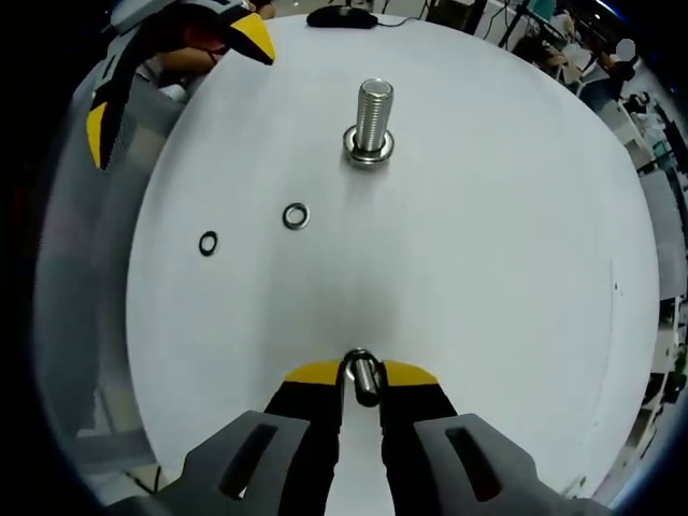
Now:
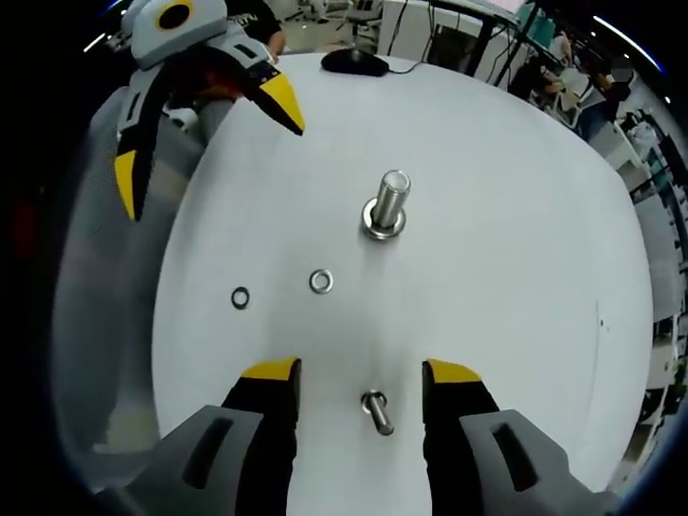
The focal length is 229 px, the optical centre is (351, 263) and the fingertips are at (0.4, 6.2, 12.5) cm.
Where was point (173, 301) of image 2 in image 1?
[145, 258]
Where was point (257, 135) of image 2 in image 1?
[237, 86]
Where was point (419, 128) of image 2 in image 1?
[410, 70]
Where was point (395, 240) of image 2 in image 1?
[381, 169]
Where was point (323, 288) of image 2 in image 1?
[298, 223]
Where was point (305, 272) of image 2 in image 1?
[279, 207]
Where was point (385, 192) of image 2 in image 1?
[366, 104]
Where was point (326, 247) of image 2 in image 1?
[302, 179]
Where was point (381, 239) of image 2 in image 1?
[365, 165]
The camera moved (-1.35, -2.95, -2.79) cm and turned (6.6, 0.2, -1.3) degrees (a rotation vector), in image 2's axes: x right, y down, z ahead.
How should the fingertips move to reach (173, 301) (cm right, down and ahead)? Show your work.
In image 1: (145, 258)
Lens distortion: too large to triangulate
Estimated depth ≈ 17.0 cm
Right of the camera ≈ -17.2 cm
Down from the camera ≈ 3.7 cm
Offset = (right, down, depth) − fingertips = (-17.2, 3.7, 17.0) − (0.4, 6.2, 12.5) = (-17.6, -2.5, 4.5) cm
If I closed now, would that point be between the fingertips? no
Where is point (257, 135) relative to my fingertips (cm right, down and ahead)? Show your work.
In image 1: (237, 86)
Lens distortion: too large to triangulate
Estimated depth ≈ 22.5 cm
Right of the camera ≈ -11.2 cm
Down from the camera ≈ -15.1 cm
Offset = (right, down, depth) − fingertips = (-11.2, -15.1, 22.5) − (0.4, 6.2, 12.5) = (-11.6, -21.3, 10.0) cm
If I closed now, would that point be between the fingertips? no
